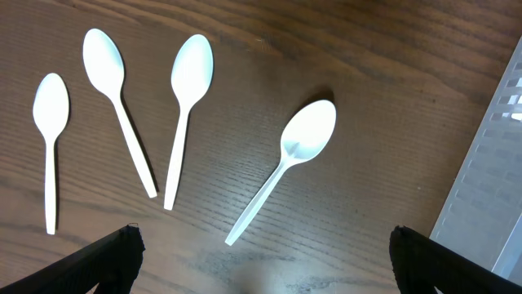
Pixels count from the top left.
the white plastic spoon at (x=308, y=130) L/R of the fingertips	right
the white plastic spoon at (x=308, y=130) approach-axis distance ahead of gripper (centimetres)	14
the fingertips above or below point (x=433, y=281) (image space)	above
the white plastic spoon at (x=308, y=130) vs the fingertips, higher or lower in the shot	higher
